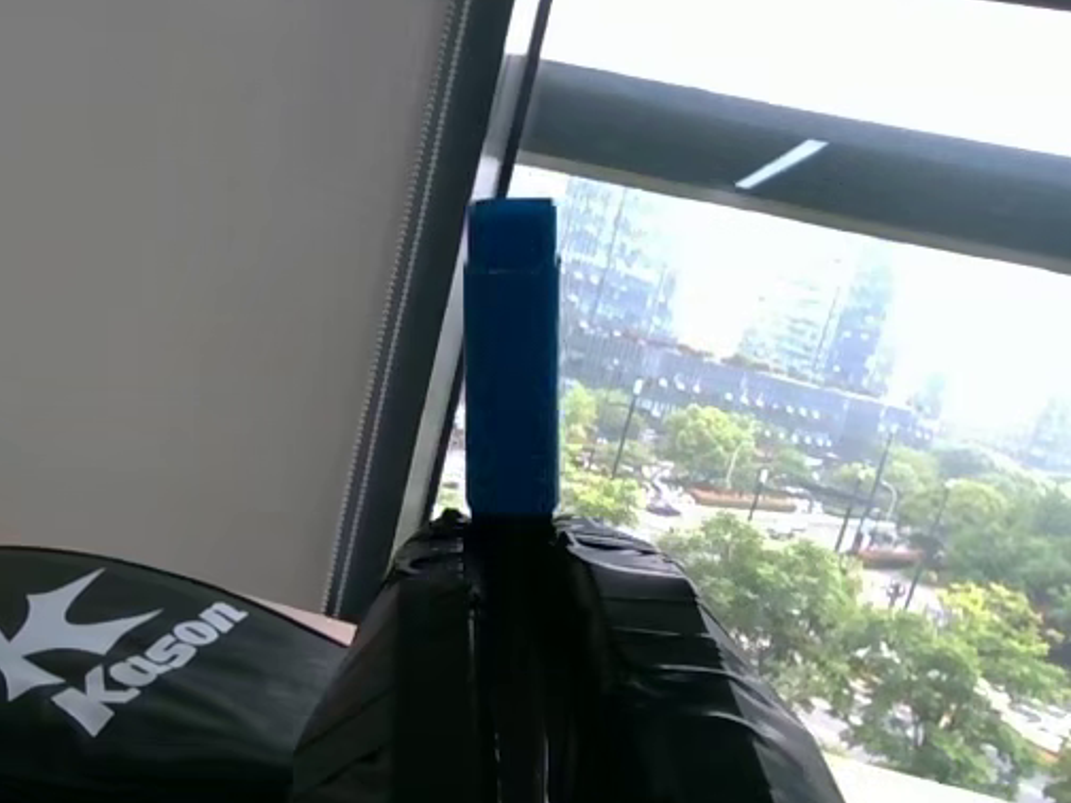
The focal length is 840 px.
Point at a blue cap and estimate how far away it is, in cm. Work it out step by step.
Position in the image: (513, 360)
Edges: (511, 200), (511, 517)
Size in pixels = 517 - 200 = 317 px
True size ~ 3.4 cm
Depth = focal length * true size / size in pixels = 840 * 3.4 / 317 = 9.0 cm
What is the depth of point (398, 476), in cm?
77.0
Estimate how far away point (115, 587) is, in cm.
42.1
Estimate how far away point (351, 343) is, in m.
0.759
